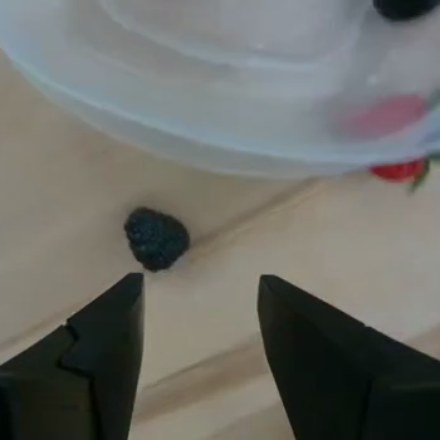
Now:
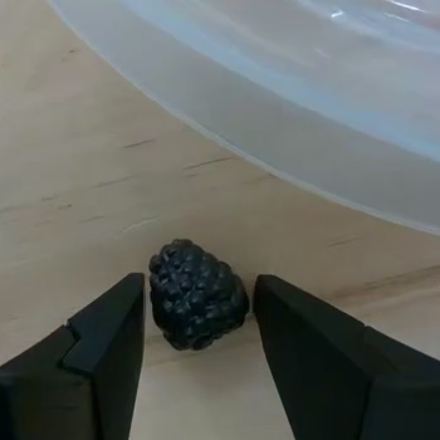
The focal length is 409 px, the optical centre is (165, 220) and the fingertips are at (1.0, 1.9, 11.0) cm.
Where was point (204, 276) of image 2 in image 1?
[160, 226]
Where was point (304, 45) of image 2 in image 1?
[183, 77]
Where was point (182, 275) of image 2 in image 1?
[148, 229]
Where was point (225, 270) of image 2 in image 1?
[171, 220]
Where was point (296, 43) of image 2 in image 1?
[181, 76]
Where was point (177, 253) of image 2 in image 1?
[141, 217]
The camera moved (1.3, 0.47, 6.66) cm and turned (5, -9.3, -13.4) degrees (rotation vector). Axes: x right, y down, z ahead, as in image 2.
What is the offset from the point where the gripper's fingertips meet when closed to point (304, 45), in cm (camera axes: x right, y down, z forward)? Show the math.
Same point in image 1: (183, 77)
Lens distortion: small
Without the rotation = (183, 77) rotated by (-5, 9.3, 13.4) degrees = (278, 128)
Parallax in y = 128 − 45 = 83 px
Pixels from centre = 128 − 220 = -92 px
Depth = (focal length × move down − pixels from centre × move ahead) / parallax = (409 × 0.47 − (-92) × 6.66) / 83 = (192.23 − (-612.72)) / 83 = 804.95 / 83 = 9.7 cm
Right of the camera = (x − centre x) × depth / focal length = (304 − 165) × 9.7 / 409 = 3.3 cm
Down from the camera = (y − centre y) × depth / focal length = (45 − 220) × 9.7 / 409 = -4.2 cm
Offset = (right, down, depth) − fingertips = (3.3, -4.2, 9.7) − (1.0, 1.9, 11.0) = (2.3, -6.1, -1.3) cm
Would closing now pinch that exact spot? no
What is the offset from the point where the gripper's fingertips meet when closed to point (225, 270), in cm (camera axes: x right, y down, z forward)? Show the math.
Same point in image 1: (171, 220)
Lens distortion: small
Without the rotation = (171, 220) rotated by (-5, 9.3, 13.4) degrees = (233, 265)
Parallax in x = 233 − 225 = 8 px, too small to triangulate
Depth by eye ≈ 10.8 cm
Right of the camera = (x − centre x) × depth / focal length = (225 − 165) × 10.8 / 409 = 1.6 cm
Down from the camera = (y − centre y) × depth / focal length = (270 − 220) × 10.8 / 409 = 1.3 cm
Offset = (right, down, depth) − fingertips = (1.6, 1.3, 10.8) − (1.0, 1.9, 11.0) = (0.6, -0.6, -0.2) cm
Would closing now pinch that exact spot? yes
